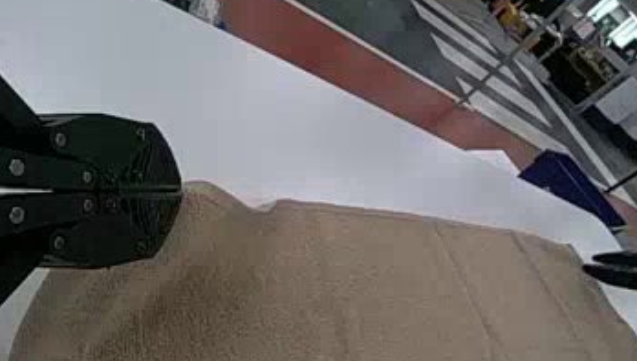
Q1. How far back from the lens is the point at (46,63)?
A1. Seen from the camera, the point at (46,63) lies at a depth of 12.2 inches.

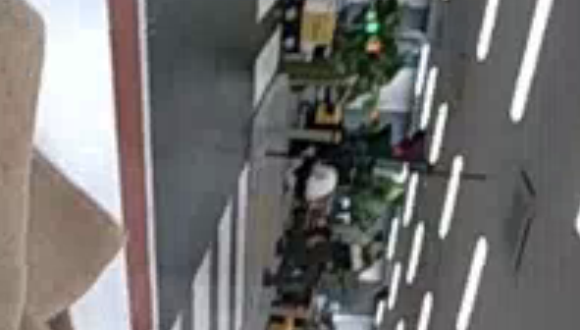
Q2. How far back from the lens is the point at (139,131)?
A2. Seen from the camera, the point at (139,131) lies at a depth of 126.4 inches.

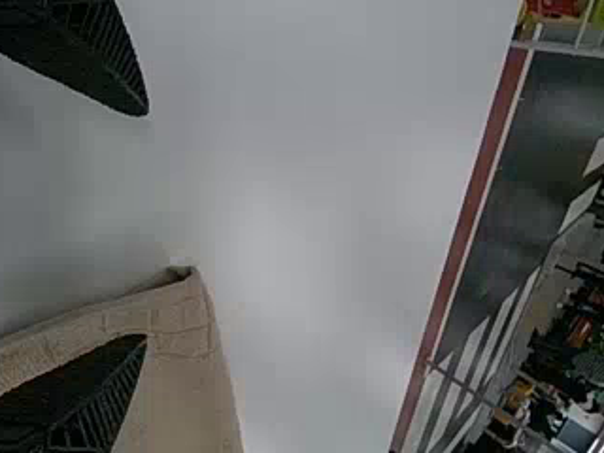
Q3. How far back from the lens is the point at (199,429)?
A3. Seen from the camera, the point at (199,429) lies at a depth of 13.3 inches.

